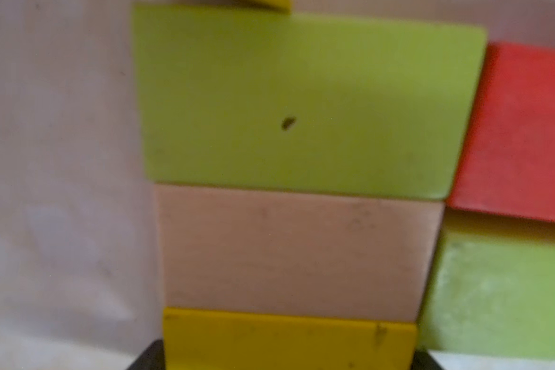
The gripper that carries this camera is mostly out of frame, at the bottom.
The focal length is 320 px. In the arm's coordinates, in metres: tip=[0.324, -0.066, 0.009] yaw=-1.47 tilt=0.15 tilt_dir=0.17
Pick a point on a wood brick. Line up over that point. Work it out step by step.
Wood brick: pixel (294, 251)
Where the gripper would land: (282, 358)
Offset right in the picture ≈ 0.002 m
Offset up in the picture ≈ 0.043 m
Picture right, in the arm's axes = (cos(yaw), sin(yaw)) = (cos(-1.47), sin(-1.47)) = (0.101, -0.995)
Picture up, in the arm's axes = (-sin(yaw), cos(yaw)) = (0.995, 0.101)
Move = offset right * picture right + offset up * picture up = 0.002 * (0.101, -0.995) + 0.043 * (0.995, 0.101) = (0.043, 0.002) m
New position = tip + move = (0.324, -0.066) + (0.043, 0.002) = (0.367, -0.064) m
Distance to move = sqrt(0.043^2 + 0.002^2) = 0.043 m
Lined up before the move (within 0.02 m)? 0.043 >= 0.02, so no
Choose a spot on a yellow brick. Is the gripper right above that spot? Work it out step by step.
Yellow brick: pixel (289, 369)
Where the gripper would land: (282, 358)
Offset right in the picture ≈ 0.001 m
Offset up in the picture ≈ 0.012 m (measured in the arm's xy plane; from this camera angle, the point appears below the landing spot)
Picture right, in the arm's axes = (cos(yaw), sin(yaw)) = (cos(-1.47), sin(-1.47)) = (0.101, -0.995)
Picture up, in the arm's axes = (-sin(yaw), cos(yaw)) = (0.995, 0.101)
Move = offset right * picture right + offset up * picture up = 0.001 * (0.101, -0.995) + 0.012 * (0.995, 0.101) = (0.012, 0.000) m
New position = tip + move = (0.324, -0.066) + (0.012, 0.000) = (0.336, -0.066) m
Distance to move = sqrt(0.012^2 + 0.000^2) = 0.012 m
Lined up (within 0.02 m)? 0.012 < 0.02, so yes
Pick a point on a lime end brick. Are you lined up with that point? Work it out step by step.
Lime end brick: pixel (303, 104)
Where the gripper would land: (282, 358)
Offset right in the picture ≈ 0.004 m
Offset up in the picture ≈ 0.072 m
Picture right, in the arm's axes = (cos(yaw), sin(yaw)) = (cos(-1.47), sin(-1.47)) = (0.101, -0.995)
Picture up, in the arm's axes = (-sin(yaw), cos(yaw)) = (0.995, 0.101)
Move = offset right * picture right + offset up * picture up = 0.004 * (0.101, -0.995) + 0.072 * (0.995, 0.101) = (0.072, 0.003) m
New position = tip + move = (0.324, -0.066) + (0.072, 0.003) = (0.396, -0.063) m
Distance to move = sqrt(0.072^2 + 0.003^2) = 0.072 m
Lined up (within 0.02 m)? 0.072 >= 0.02, so no
